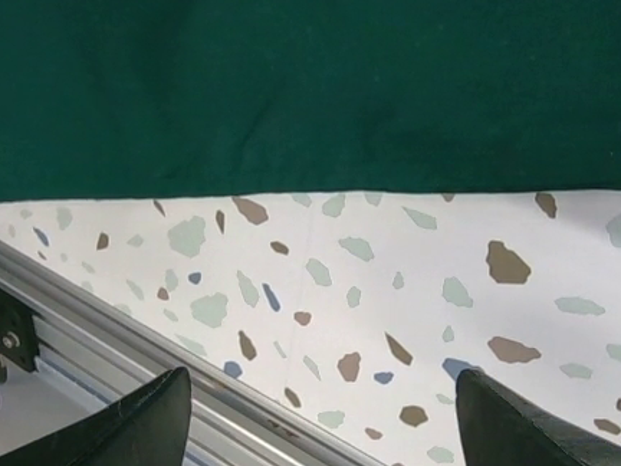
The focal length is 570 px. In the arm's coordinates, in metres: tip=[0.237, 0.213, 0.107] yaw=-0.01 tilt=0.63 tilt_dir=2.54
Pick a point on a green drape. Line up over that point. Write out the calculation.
Green drape: at (20, 78)
Spot straight below the gripper: (455, 245)
Gap right in the picture ≈ -0.249 m
Gap up in the picture ≈ 0.045 m
Picture right, in the arm's axes = (cos(yaw), sin(yaw)) = (cos(-0.01), sin(-0.01)) = (1.000, -0.010)
Picture up, in the arm's axes = (-sin(yaw), cos(yaw)) = (0.010, 1.000)
Move = gap right × picture right + gap up × picture up = -0.249 × (1.000, -0.010) + 0.045 × (0.010, 1.000) = (-0.249, 0.047) m
Goal = tip + move = (0.237, 0.213) + (-0.249, 0.047) = (-0.012, 0.260) m
Distance to move = √((-0.249)² + 0.047²) = 0.253 m
Lined up already (within 0.02 m)? 0.253 ≥ 0.02, so no
